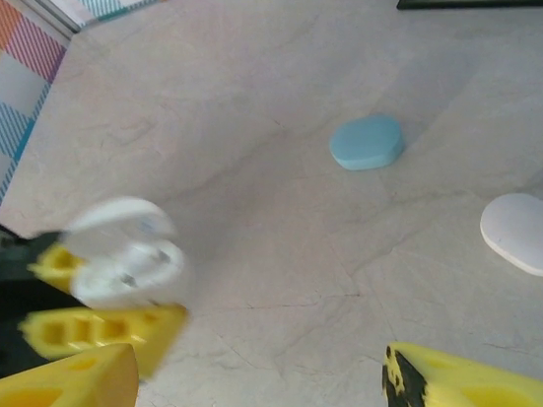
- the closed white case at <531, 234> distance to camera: 24.8 centimeters
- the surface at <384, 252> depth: 31.0 centimeters
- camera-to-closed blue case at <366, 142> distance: 32.8 centimeters
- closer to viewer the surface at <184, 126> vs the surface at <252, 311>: the surface at <252, 311>
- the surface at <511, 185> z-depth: 28.7 centimeters
